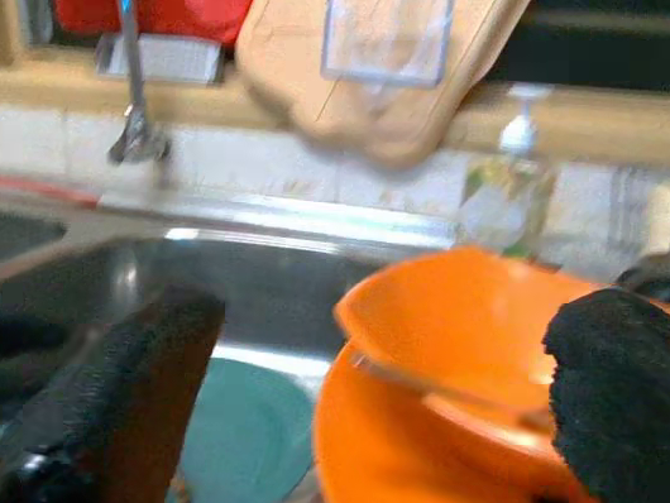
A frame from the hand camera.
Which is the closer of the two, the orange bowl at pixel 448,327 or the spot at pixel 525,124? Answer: the orange bowl at pixel 448,327
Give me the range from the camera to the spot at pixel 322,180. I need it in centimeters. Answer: around 62.8 centimeters
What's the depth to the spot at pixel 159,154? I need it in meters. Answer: around 0.648 meters
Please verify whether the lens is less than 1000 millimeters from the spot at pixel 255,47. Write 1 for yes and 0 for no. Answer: 1
